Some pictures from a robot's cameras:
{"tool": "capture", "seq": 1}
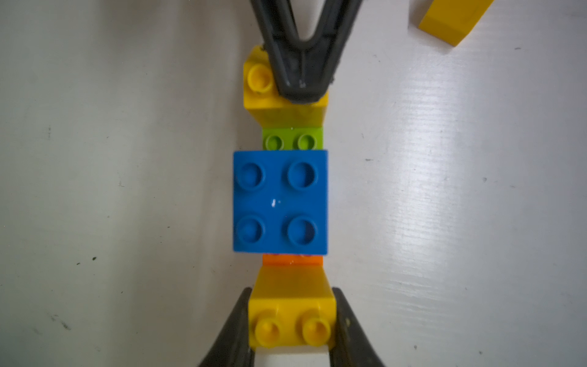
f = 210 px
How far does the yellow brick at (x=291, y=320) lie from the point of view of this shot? About 0.073 metres.
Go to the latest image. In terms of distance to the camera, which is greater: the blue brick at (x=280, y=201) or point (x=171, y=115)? Point (x=171, y=115).
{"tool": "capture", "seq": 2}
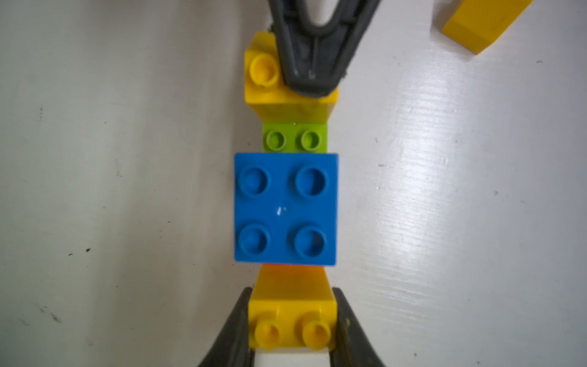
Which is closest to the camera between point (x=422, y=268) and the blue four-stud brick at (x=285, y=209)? The blue four-stud brick at (x=285, y=209).
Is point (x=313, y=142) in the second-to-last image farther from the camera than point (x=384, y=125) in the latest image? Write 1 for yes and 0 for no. 0
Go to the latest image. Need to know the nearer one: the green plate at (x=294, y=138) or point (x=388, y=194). The green plate at (x=294, y=138).
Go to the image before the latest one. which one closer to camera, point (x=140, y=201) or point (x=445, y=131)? Point (x=445, y=131).
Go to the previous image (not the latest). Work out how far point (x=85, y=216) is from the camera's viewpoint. About 0.181 metres.
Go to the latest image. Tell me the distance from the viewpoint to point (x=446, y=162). About 0.149 metres.
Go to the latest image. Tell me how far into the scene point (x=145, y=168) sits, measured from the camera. About 0.166 metres.
